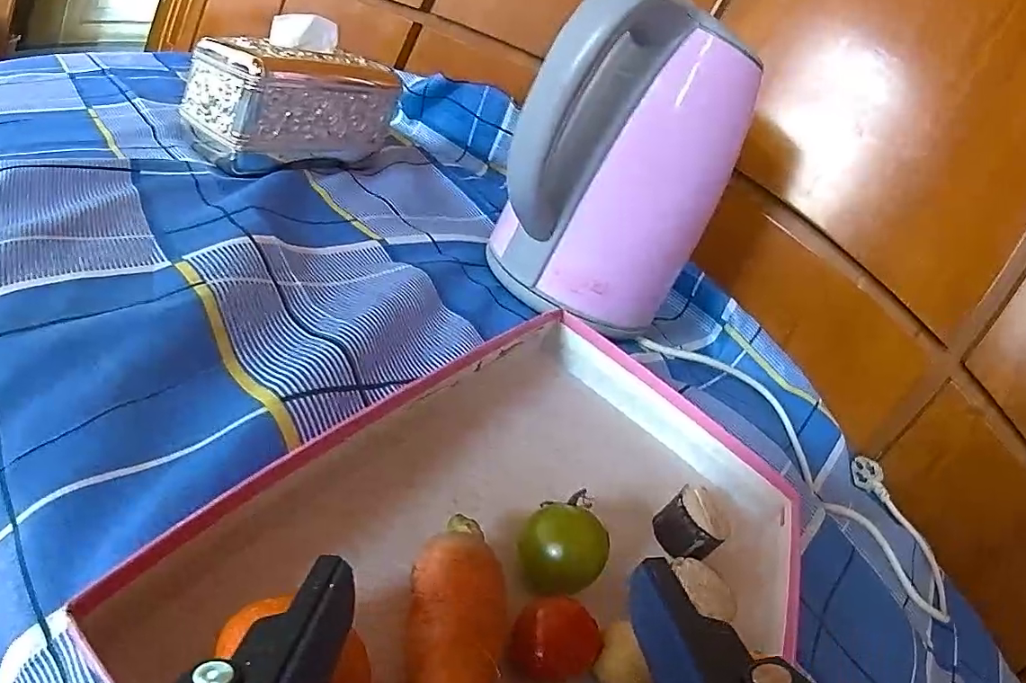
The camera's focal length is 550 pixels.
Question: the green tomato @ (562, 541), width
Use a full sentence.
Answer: The width of the green tomato @ (562, 541) is 3.3 centimeters.

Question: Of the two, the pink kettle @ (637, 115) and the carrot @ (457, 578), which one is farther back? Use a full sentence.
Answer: Comparing the carrot @ (457, 578) and the pink kettle @ (637, 115), the more distant object is the pink kettle.

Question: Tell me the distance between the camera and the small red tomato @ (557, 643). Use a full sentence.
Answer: The camera's distance to the small red tomato @ (557, 643) comes out to 16.1 centimeters.

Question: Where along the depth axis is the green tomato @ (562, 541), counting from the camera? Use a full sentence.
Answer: The picture puts the green tomato @ (562, 541) at a depth of 18.9 centimeters.

